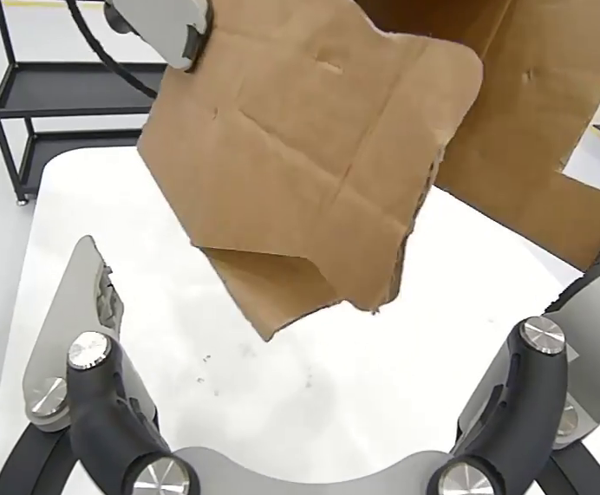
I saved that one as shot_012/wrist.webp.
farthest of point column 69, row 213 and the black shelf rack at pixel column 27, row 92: The black shelf rack at pixel column 27, row 92.
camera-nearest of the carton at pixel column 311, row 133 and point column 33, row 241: The carton at pixel column 311, row 133.
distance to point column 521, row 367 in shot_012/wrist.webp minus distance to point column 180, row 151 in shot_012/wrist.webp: -5.5 centimetres.
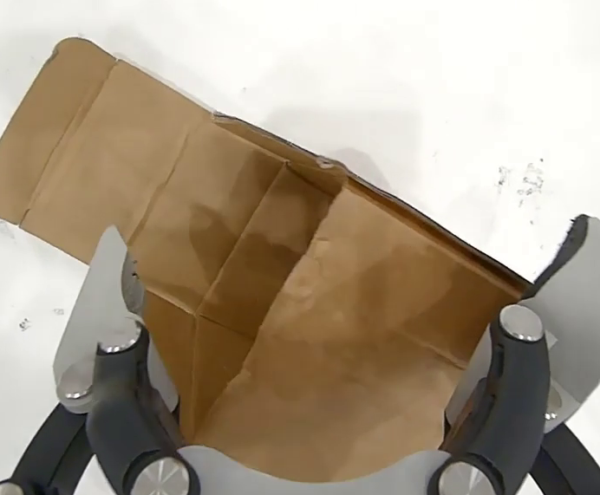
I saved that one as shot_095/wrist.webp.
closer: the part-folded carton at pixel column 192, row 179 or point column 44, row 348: The part-folded carton at pixel column 192, row 179.
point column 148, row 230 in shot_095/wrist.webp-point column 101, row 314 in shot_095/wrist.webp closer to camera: Point column 101, row 314 in shot_095/wrist.webp.
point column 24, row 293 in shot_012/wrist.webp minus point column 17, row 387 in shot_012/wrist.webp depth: 5.7 centimetres.
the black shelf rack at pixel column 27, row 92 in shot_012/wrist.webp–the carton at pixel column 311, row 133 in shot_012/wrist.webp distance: 138.8 centimetres.
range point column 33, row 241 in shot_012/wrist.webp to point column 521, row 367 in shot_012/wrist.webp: 48.7 centimetres.
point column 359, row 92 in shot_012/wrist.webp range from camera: 7.8 centimetres.
